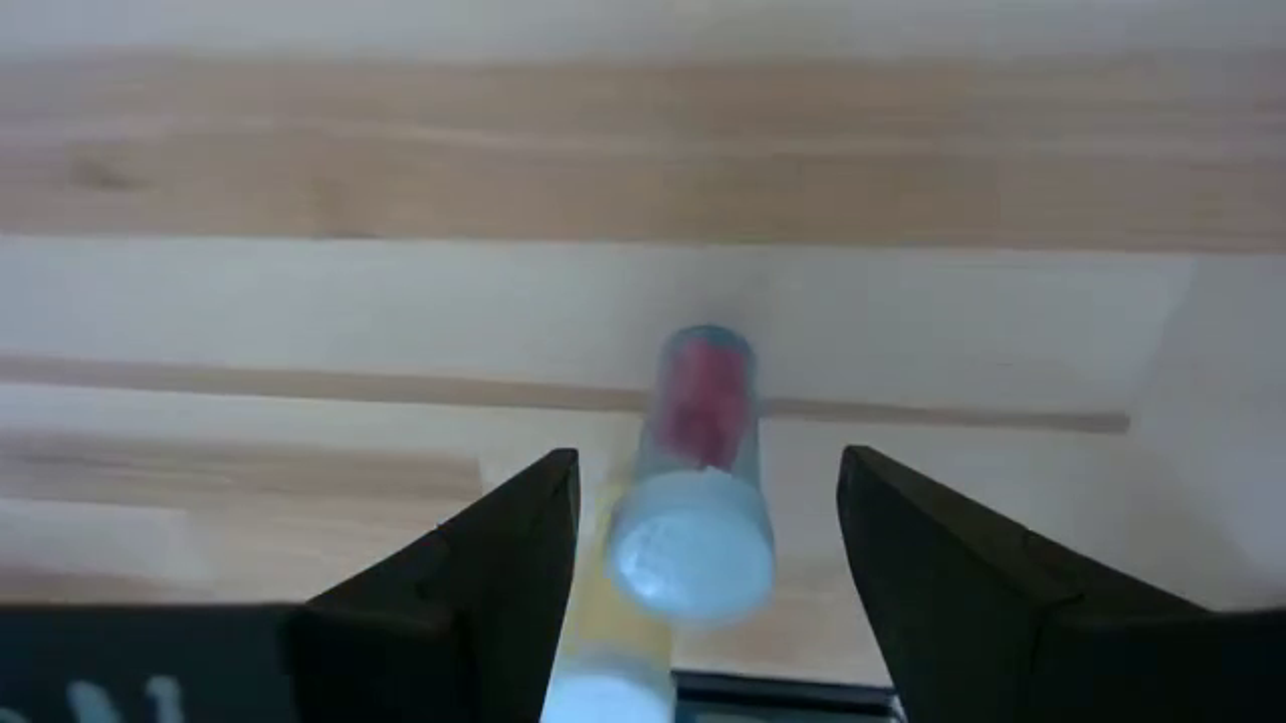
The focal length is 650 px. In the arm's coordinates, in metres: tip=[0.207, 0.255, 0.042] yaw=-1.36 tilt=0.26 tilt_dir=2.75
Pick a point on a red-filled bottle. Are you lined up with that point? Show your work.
Red-filled bottle: at (692, 483)
Going straight down, the gripper lands at: (708, 476)
Gap right in the picture ≈ -0.002 m
Gap up in the picture ≈ 0.008 m
Picture right, in the arm's axes = (cos(yaw), sin(yaw)) = (cos(-1.36), sin(-1.36)) = (0.209, -0.978)
Picture up, in the arm's axes = (-sin(yaw), cos(yaw)) = (0.978, 0.209)
Move = gap right × picture right + gap up × picture up = -0.002 × (0.209, -0.978) + 0.008 × (0.978, 0.209) = (0.007, 0.004) m
Goal = tip + move = (0.207, 0.255) + (0.007, 0.004) = (0.214, 0.259) m
Distance to move = √(0.007² + 0.004²) = 0.008 m
Lined up (within 0.02 m)? 0.008 < 0.02, so yes
